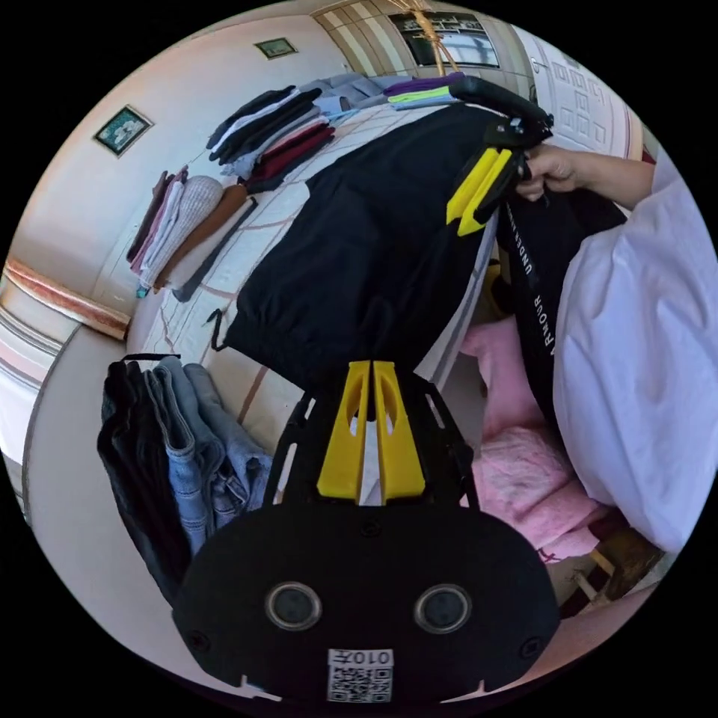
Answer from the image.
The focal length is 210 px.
Is the spot at <195, 271> nearer to the camera than the spot at <348, 293>, or the other way round? The spot at <348, 293>.
What's the distance from my viewpoint to the spot at <235, 319>? A rough figure will do. About 12 inches.
What depth does the camera see the spot at <336, 187> at? A rough figure will do. About 14 inches.
